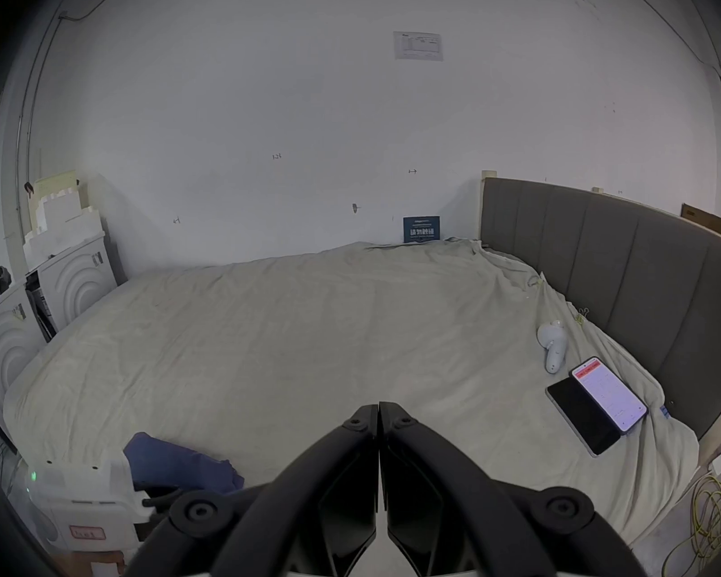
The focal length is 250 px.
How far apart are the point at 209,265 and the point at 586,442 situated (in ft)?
5.21

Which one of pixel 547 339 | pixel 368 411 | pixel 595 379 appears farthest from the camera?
pixel 547 339

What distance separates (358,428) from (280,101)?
1285 mm

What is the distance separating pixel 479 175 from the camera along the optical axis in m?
1.06

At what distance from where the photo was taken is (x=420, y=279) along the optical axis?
0.74m

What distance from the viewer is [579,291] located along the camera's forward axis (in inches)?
18.05

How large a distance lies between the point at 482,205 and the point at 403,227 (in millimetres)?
385

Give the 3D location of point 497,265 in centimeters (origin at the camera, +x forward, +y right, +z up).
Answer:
(73.4, 43.8, 7.5)

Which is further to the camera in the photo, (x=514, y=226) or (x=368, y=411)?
(x=514, y=226)

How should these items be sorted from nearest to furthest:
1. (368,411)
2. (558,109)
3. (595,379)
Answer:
(368,411) < (595,379) < (558,109)

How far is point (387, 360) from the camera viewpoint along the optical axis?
45.6 centimetres

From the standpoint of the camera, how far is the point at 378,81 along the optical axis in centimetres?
89.0

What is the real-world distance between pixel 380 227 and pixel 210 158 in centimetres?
92.4

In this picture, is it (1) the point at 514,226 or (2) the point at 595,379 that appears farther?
(1) the point at 514,226

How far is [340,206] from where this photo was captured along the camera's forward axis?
114.2cm

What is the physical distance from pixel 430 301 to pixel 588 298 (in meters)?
0.40

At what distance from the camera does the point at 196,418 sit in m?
0.35

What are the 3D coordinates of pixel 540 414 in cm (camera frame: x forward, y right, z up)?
(29.4, 27.5, -19.5)

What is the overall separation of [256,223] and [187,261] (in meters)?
0.51

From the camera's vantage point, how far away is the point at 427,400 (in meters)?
0.36

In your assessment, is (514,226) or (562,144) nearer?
(514,226)

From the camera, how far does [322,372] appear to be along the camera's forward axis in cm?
44.6

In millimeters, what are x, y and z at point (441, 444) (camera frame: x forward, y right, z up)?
(67, 24, -48)
